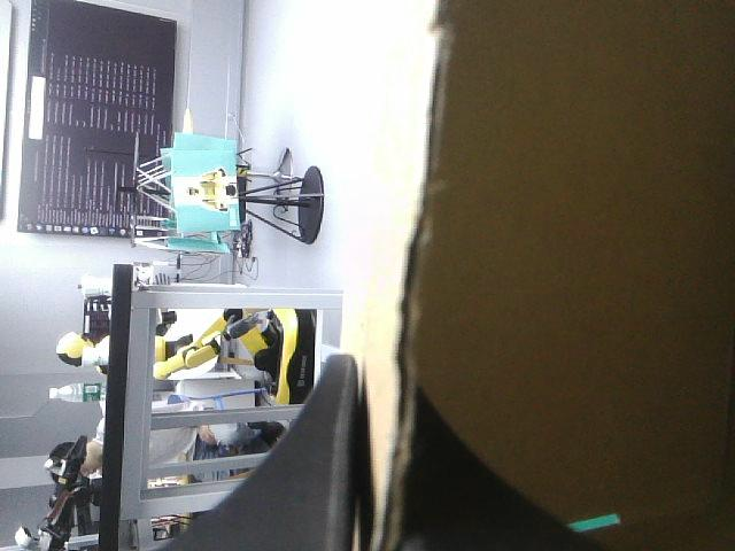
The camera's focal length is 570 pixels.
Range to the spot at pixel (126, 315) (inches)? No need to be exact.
61 inches
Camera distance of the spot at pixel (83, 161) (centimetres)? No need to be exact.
448 centimetres
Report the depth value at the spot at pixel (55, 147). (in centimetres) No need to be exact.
443 centimetres
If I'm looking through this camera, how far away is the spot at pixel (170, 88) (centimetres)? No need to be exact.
466 centimetres
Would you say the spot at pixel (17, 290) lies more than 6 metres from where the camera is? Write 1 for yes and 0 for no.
0
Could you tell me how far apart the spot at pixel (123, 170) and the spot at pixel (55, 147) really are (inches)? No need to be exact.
20 inches
